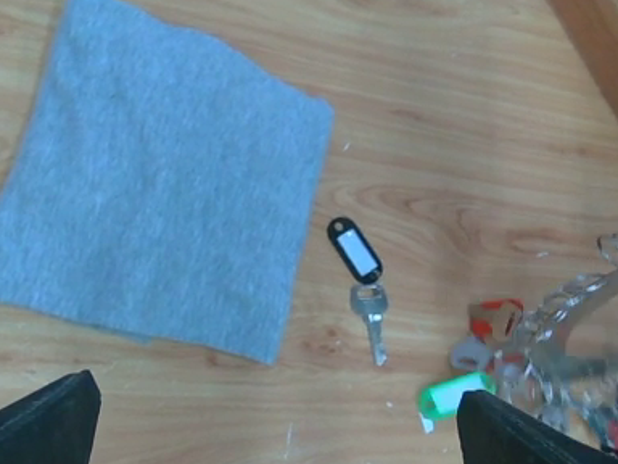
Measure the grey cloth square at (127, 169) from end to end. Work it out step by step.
True span ≈ 16.7 cm
Opposite edges: (23, 139), (308, 221)
Apparent span = √((308 - 23)² + (221 - 139)²) = 297 px
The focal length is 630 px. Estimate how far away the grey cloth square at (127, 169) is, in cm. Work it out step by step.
Distance = focal length · true span / apparent span = 630 · 16.7 / 297 = 35.4 cm
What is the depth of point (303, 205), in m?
0.382
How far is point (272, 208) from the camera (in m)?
0.371
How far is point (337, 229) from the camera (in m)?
0.409
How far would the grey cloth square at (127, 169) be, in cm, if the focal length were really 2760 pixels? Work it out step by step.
Distance = focal length · true span / apparent span = 2760 · 16.7 / 297 = 155.2 cm
